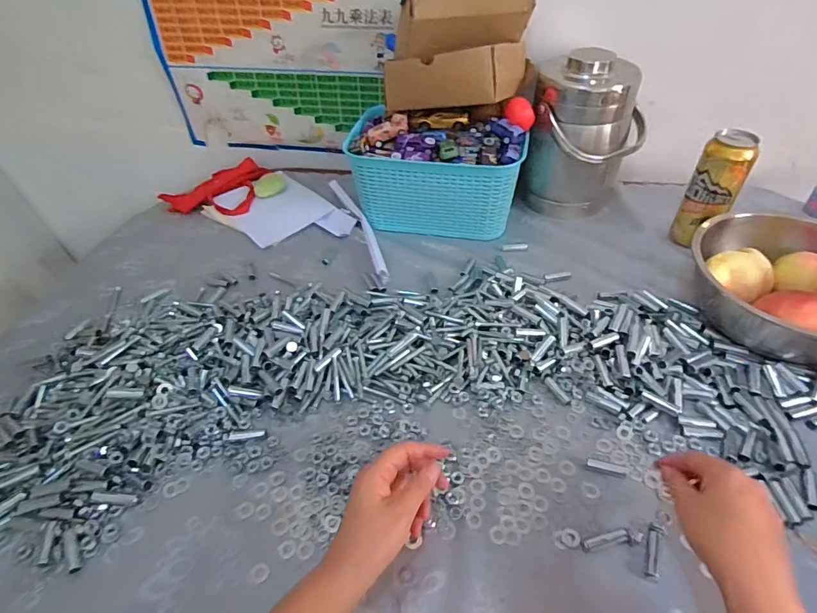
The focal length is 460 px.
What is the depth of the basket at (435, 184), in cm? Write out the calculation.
Edges: (341, 148), (516, 182)
Physical size ≈ 29.2 cm
Size in pixels = √((516 - 341)² + (182 - 148)²) = 178 px
Depth = focal length × physical size / size in pixels = 460 × 29.2 / 178 = 75.5 cm
